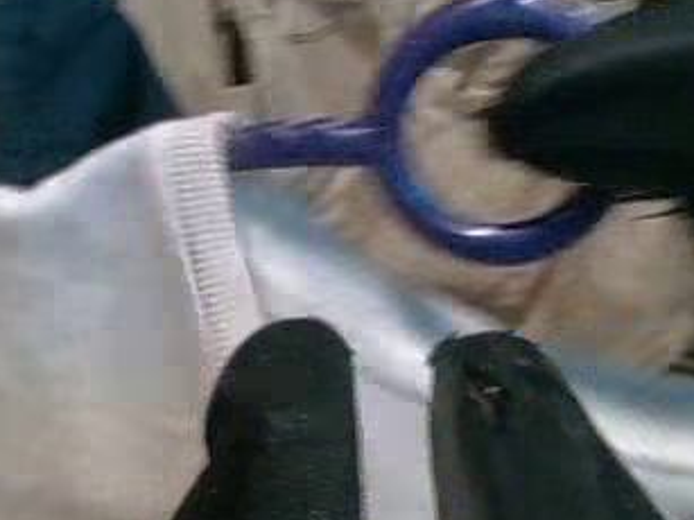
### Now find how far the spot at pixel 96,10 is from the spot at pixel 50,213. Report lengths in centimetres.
about 47.9 cm

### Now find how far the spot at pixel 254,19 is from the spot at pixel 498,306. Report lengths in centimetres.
about 34.1 cm

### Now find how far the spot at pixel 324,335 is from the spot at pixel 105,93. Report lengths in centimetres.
about 60.4 cm

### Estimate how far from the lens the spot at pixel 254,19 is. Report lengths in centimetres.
about 83.6 cm

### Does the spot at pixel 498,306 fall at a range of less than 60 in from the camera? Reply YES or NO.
YES

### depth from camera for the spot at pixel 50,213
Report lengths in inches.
about 8.4 in

